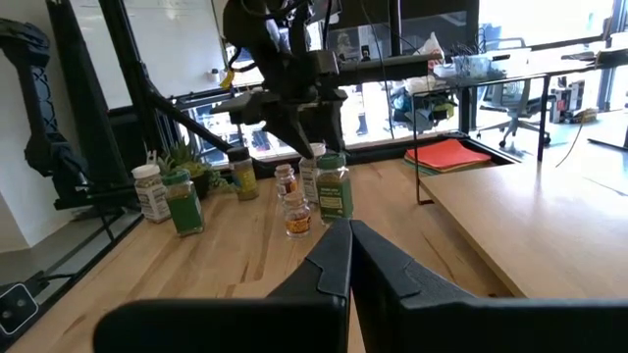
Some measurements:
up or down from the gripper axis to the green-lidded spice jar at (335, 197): down
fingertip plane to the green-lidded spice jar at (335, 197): 13.9 in
